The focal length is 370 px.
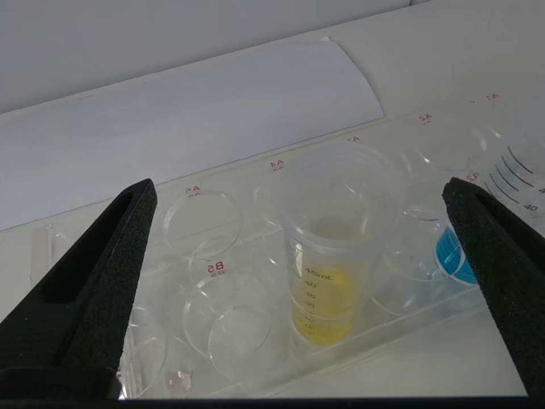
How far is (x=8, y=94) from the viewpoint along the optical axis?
0.927ft

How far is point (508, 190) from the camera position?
0.379 feet

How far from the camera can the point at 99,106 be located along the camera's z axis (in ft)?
0.922

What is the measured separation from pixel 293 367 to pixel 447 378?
0.244 feet

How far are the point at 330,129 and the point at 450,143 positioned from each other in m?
0.083

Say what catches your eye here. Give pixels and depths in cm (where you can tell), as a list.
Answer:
- white sheet [140,130]: 26.7 cm
- clear rack [175,349]

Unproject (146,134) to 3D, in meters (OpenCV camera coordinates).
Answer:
(-0.091, -0.051, 0.265)

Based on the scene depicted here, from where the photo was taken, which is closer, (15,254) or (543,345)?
(543,345)

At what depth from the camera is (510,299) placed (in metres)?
0.086

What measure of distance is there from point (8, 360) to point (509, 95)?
12.83 inches

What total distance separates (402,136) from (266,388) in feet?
0.602

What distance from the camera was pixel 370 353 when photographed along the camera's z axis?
0.183 m

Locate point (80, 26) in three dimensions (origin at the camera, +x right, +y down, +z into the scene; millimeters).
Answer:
(-138, -128, 260)

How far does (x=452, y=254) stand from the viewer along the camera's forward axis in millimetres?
160

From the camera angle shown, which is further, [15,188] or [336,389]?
[15,188]

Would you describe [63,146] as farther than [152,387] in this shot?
Yes

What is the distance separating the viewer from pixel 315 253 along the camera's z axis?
0.295 feet

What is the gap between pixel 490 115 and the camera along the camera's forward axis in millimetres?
263
